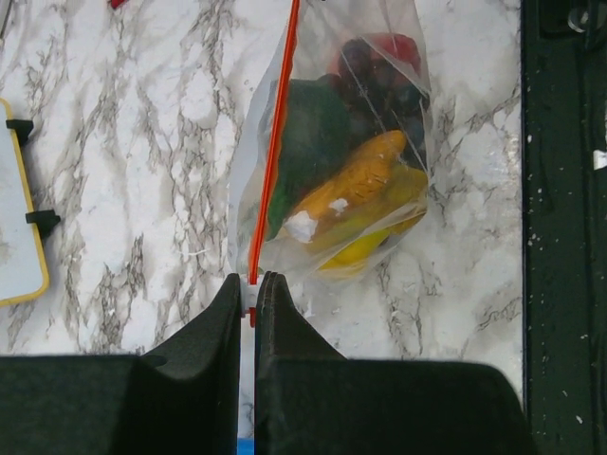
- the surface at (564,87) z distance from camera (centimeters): 37
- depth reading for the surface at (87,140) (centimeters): 51
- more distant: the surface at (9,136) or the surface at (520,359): surface at (9,136)
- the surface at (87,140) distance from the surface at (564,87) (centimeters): 52
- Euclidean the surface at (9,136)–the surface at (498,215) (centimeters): 58
